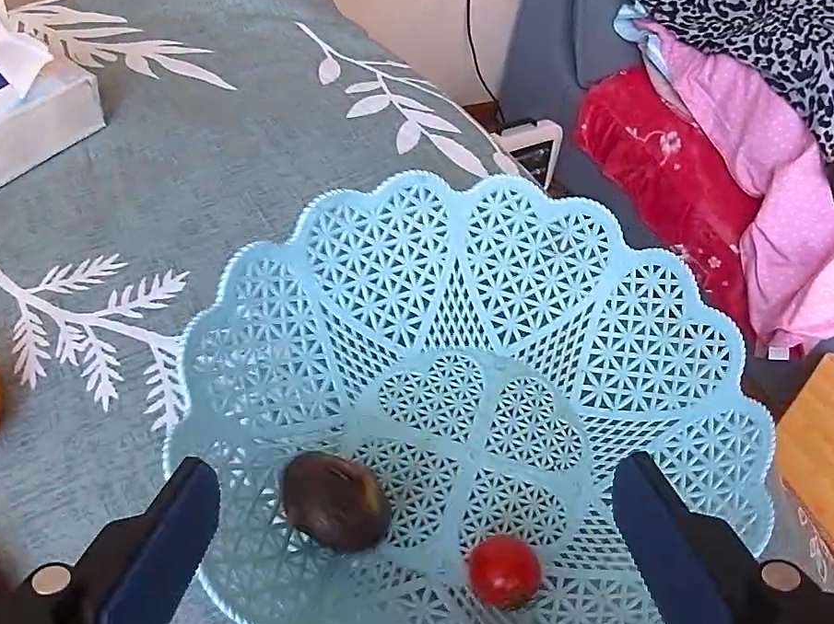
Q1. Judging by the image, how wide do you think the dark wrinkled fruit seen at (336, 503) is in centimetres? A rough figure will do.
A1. The dark wrinkled fruit seen at (336, 503): about 4 cm.

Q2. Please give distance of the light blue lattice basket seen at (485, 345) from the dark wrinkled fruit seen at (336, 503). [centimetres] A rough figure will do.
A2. ~11 cm

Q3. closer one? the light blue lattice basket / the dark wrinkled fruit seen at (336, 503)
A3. The dark wrinkled fruit is nearer the lens.

